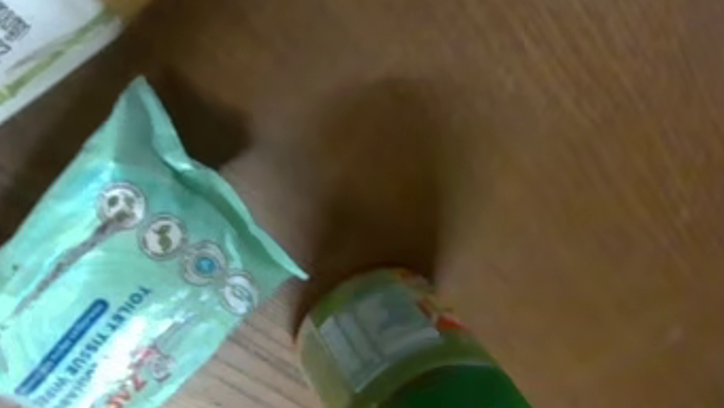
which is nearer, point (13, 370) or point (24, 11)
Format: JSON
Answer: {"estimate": "point (24, 11)"}
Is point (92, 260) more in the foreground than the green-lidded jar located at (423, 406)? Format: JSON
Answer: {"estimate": true}
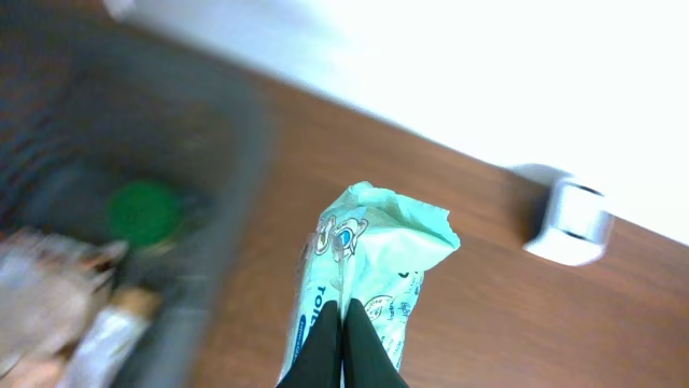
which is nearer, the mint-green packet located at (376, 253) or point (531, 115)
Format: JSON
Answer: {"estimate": "mint-green packet located at (376, 253)"}
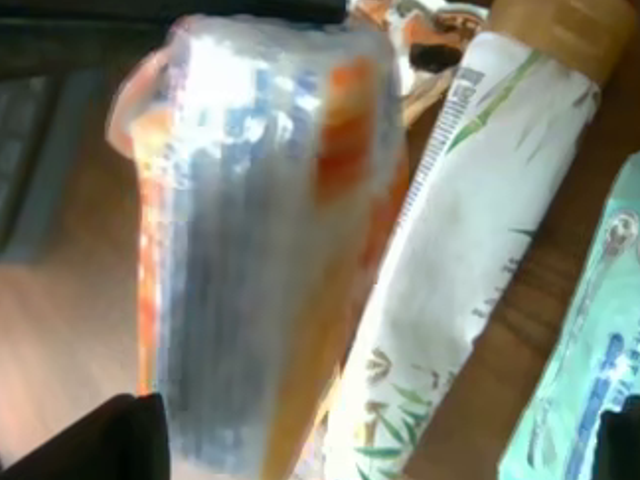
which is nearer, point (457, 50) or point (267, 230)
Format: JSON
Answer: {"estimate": "point (267, 230)"}
